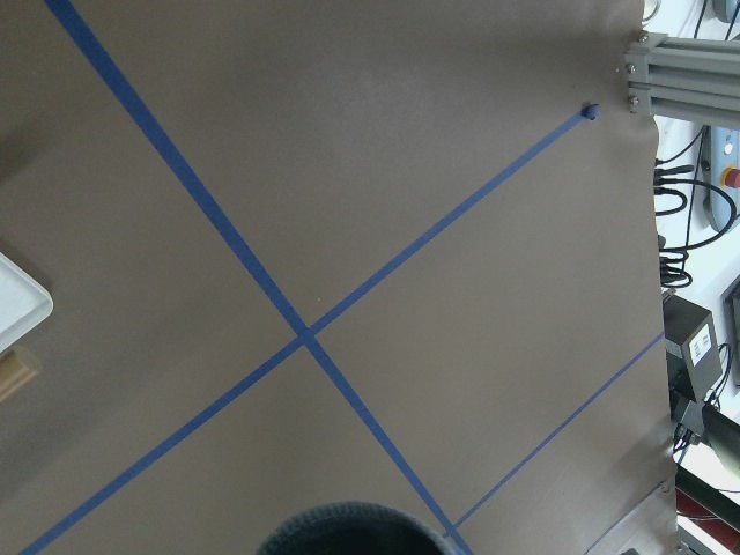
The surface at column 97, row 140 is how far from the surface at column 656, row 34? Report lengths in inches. 17.9
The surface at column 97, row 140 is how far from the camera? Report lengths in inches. 11.8
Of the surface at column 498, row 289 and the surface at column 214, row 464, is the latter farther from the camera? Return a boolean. false
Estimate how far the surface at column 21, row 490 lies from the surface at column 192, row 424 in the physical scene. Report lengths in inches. 4.6
